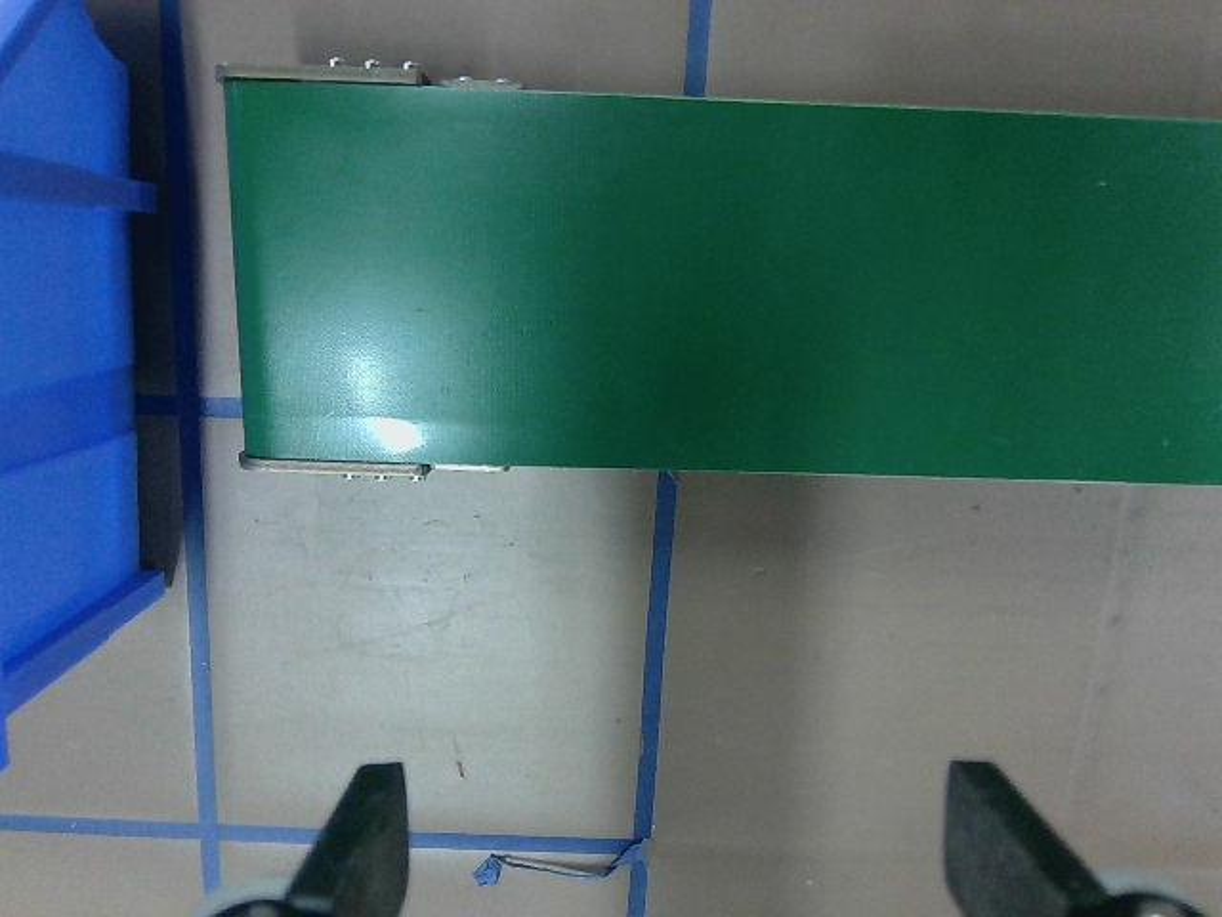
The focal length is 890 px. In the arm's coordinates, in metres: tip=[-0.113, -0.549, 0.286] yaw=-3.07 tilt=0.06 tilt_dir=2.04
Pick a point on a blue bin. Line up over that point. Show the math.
Blue bin: pixel (73, 583)
Going straight down, the gripper lands at: (629, 475)
Gap right in the picture ≈ -0.248 m
Gap up in the picture ≈ -0.031 m
Picture right, in the arm's axes = (cos(yaw), sin(yaw)) = (cos(-3.07), sin(-3.07)) = (-0.997, -0.072)
Picture up, in the arm's axes = (-sin(yaw), cos(yaw)) = (0.072, -0.997)
Move = gap right · picture right + gap up · picture up = -0.248 · (-0.997, -0.072) + (-0.031) · (0.072, -0.997) = (0.245, 0.049) m
Target = tip + move = (-0.113, -0.549) + (0.245, 0.049) = (0.132, -0.500) m
Distance to move = √(0.245² + 0.049²) = 0.250 m
Lined up before moving (within 0.02 m)? 0.250 ≥ 0.02, so no
